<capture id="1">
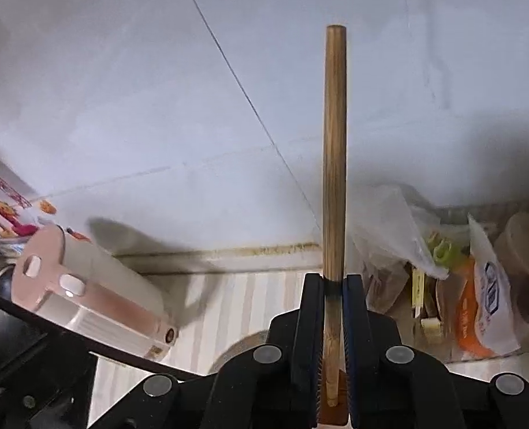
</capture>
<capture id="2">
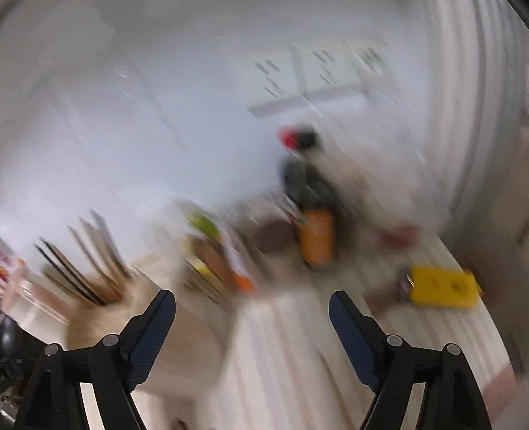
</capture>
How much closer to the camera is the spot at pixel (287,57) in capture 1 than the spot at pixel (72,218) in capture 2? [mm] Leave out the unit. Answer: 92
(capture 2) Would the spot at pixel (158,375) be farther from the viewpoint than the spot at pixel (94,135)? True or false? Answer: false
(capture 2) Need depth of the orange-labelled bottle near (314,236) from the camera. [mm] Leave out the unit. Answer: 311
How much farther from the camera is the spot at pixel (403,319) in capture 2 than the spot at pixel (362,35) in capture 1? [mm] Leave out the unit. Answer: 91
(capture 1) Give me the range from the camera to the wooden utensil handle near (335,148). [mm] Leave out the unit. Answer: 110
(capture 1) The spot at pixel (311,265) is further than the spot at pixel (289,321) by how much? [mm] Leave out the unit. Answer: 389
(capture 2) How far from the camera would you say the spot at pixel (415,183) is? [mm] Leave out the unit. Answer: 289
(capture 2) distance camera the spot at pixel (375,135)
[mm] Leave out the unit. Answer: 333
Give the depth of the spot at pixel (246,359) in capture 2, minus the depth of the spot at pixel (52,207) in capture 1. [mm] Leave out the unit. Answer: -182
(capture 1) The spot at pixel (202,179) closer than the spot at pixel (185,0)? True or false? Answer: false
